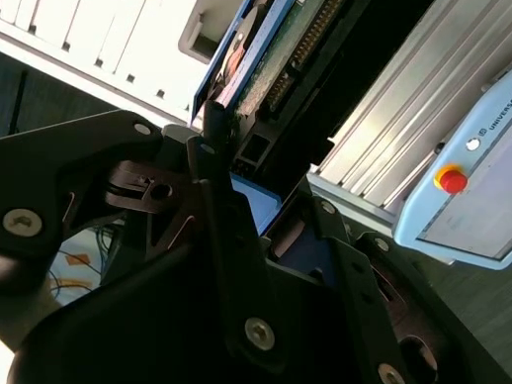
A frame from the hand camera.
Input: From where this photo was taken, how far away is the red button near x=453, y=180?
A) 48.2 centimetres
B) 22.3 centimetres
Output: A
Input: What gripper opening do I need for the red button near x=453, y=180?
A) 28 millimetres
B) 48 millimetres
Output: A
